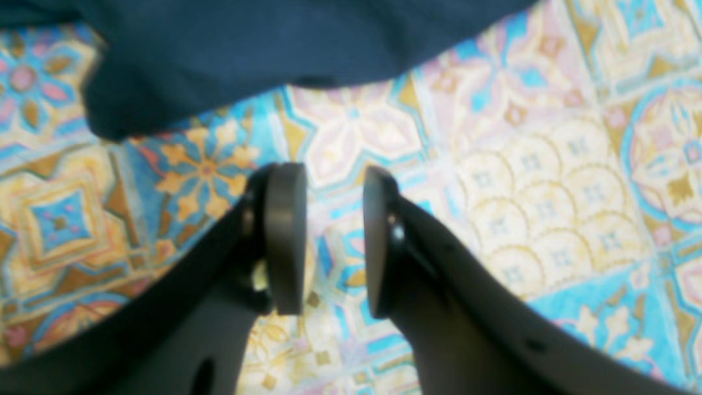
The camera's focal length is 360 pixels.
Please tell me the depth of the spot at x=395, y=23 as seen from the camera. Use m. A rough figure will do. Format: JSON
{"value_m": 0.20}
What's the depth of the spot at x=599, y=291 in this frame? Use m. A rough figure will do. Format: JSON
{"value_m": 0.20}
Give me the range from the camera to the spot at x=556, y=19. Use m. A rough figure will do. Format: JSON
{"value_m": 0.22}
What's the distance to the spot at x=646, y=43 from the camera position? Use m. A rough figure will do. Format: JSON
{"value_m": 0.22}
How far does the camera sit from the spot at x=102, y=67? Use m. A rough figure will do. Format: JSON
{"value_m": 0.19}
Check whether the distance from the camera to the spot at x=361, y=348 exceeds 0.3m. Format: JSON
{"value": false}
depth of the spot at x=544, y=76
Use m. A rough figure will do. Format: JSON
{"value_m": 0.21}
What's the spatial distance between the spot at x=599, y=291 and the spot at x=646, y=43? Use m. A rough figure will do. Format: JSON
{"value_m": 0.15}
